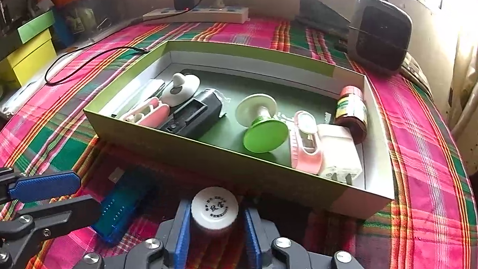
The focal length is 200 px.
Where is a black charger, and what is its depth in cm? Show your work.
Location: (196, 117)
Endpoints: (184, 104), (208, 130)
Span in pixels = √((208 − 184)² + (130 − 104)²) = 35 px
Actual span ≈ 2.8 cm
Distance from the camera = focal length × actual span ÷ span in pixels = 200 × 2.8 ÷ 35 = 16.0 cm
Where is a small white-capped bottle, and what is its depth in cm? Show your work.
Location: (214, 211)
Endpoints: (193, 198), (235, 220)
Span in pixels = √((235 − 193)² + (220 − 198)²) = 47 px
Actual span ≈ 2.7 cm
Distance from the camera = focal length × actual span ÷ span in pixels = 200 × 2.7 ÷ 47 = 11.5 cm
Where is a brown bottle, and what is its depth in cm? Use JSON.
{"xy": [351, 113], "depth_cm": 13.5}
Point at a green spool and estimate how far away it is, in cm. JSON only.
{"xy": [260, 126], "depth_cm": 12.9}
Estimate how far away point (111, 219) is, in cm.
11.4
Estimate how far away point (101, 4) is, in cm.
40.7
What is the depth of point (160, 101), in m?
0.181
